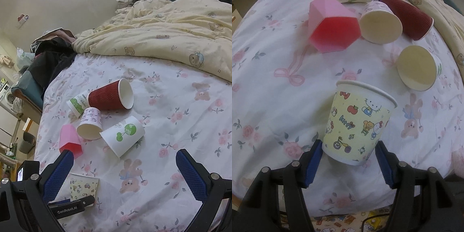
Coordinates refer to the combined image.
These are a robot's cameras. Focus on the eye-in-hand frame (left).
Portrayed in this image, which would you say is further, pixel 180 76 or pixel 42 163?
pixel 42 163

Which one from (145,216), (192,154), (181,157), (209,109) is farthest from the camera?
(209,109)

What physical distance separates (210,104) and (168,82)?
0.460 feet

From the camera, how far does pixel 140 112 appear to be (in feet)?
1.092

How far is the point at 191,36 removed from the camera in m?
0.331

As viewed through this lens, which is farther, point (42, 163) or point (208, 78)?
point (42, 163)

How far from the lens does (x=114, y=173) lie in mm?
262

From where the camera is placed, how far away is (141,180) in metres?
0.226

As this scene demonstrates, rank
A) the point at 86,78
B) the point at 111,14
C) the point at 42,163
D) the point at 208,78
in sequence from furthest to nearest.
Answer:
the point at 111,14 > the point at 86,78 > the point at 42,163 > the point at 208,78

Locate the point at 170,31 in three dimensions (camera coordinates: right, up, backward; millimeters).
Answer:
(213, 343, -384)

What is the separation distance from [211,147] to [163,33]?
444 millimetres

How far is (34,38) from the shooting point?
1.184 m

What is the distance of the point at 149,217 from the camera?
0.165 meters

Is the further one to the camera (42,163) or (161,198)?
(42,163)

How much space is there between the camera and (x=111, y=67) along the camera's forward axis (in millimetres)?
529

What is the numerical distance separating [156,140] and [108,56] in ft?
1.687

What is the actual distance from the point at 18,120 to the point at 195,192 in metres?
3.146

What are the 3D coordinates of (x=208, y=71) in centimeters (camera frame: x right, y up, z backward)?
(26.0, 12.7, -26.6)

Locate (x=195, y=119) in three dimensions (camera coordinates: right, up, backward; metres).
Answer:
(0.177, -0.007, -0.236)

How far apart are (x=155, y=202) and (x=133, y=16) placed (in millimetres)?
1275

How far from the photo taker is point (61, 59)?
98.7 centimetres

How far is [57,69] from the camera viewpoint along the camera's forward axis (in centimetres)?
88.4

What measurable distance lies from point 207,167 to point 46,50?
137.4cm
